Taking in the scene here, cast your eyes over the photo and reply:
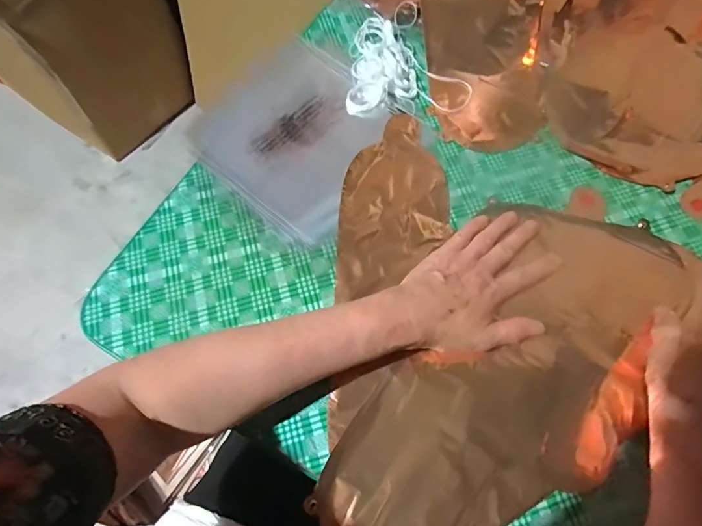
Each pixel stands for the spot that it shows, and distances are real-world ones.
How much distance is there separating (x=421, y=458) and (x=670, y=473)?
6.96 inches

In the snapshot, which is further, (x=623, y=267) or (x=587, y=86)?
(x=587, y=86)

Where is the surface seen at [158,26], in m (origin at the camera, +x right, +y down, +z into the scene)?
(-0.554, -0.681, 1.242)

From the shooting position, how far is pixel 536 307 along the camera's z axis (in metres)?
0.404

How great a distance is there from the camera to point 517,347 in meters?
0.398

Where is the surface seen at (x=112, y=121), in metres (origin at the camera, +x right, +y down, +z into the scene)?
(-0.724, -0.430, 1.305)

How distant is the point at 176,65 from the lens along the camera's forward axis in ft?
4.472

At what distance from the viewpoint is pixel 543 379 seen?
38.6 cm

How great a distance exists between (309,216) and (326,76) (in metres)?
0.194

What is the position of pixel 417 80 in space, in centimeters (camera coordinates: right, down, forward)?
(8.3, -22.6, 52.4)

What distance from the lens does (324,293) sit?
421 millimetres

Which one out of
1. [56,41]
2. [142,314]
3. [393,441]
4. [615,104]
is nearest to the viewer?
[393,441]

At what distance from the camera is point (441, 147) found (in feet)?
1.593

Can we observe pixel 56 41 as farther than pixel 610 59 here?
Yes

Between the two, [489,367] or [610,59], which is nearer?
[489,367]

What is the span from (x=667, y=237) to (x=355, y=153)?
0.345m

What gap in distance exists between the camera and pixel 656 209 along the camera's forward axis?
0.448m

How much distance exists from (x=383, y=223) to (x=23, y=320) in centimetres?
125.8

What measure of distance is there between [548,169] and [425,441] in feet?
1.070

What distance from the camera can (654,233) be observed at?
439mm

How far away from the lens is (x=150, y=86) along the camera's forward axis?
1.329m

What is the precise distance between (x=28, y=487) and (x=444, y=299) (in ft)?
1.001

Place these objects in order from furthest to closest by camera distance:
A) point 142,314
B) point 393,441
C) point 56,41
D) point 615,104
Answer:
point 56,41, point 615,104, point 142,314, point 393,441
